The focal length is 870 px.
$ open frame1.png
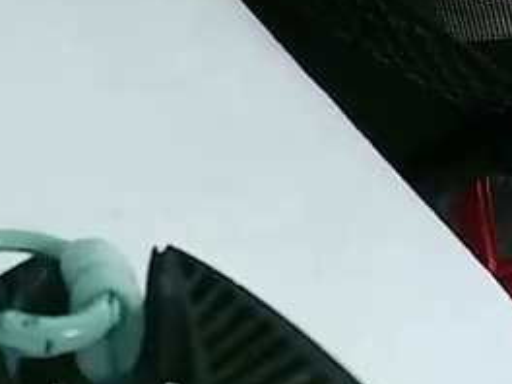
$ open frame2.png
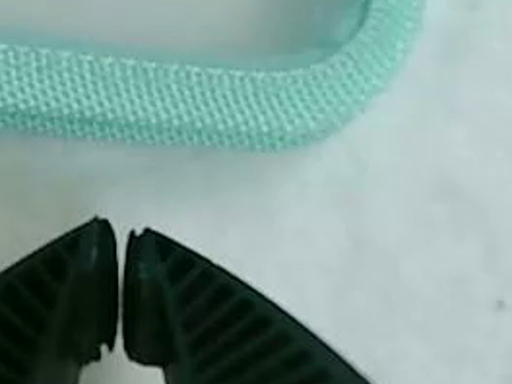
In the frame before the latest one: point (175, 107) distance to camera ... 45 cm
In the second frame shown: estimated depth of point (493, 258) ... 17 cm
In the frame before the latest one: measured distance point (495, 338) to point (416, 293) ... 6 cm
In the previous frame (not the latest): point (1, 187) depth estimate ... 37 cm
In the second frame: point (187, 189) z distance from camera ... 16 cm
